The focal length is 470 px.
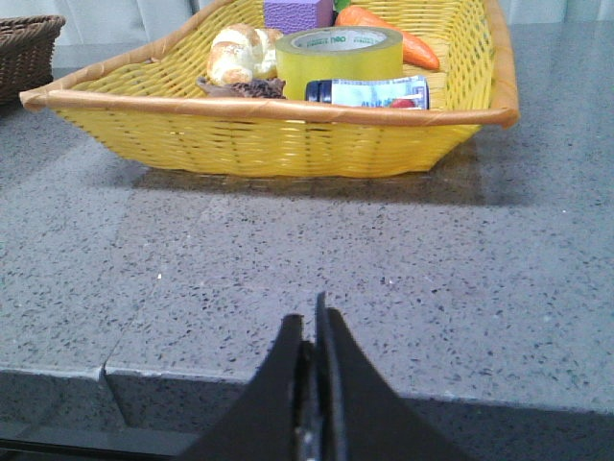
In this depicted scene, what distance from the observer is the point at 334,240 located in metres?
0.258

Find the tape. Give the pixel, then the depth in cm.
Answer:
[341, 58], 36.6 cm

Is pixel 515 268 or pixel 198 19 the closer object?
pixel 515 268

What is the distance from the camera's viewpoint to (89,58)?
2.227 feet

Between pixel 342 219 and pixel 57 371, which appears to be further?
pixel 342 219

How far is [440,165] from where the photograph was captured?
0.323m

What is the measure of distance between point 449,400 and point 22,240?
24.9cm

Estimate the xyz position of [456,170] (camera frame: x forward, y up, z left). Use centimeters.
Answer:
(31.6, 3.3, -10.1)

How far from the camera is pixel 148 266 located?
25.1 centimetres

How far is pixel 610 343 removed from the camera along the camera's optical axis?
187 mm

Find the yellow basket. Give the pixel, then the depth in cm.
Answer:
(289, 134), 27.0 cm

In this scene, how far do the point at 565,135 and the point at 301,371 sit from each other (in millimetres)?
336

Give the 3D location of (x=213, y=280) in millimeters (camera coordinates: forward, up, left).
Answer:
(236, -31, 45)

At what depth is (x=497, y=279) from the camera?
8.79 inches

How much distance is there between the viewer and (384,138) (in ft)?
0.858

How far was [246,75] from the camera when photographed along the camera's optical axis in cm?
43.9

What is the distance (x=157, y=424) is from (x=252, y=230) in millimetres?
111

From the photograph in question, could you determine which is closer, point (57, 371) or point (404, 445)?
point (404, 445)

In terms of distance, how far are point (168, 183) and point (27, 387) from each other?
0.530 feet
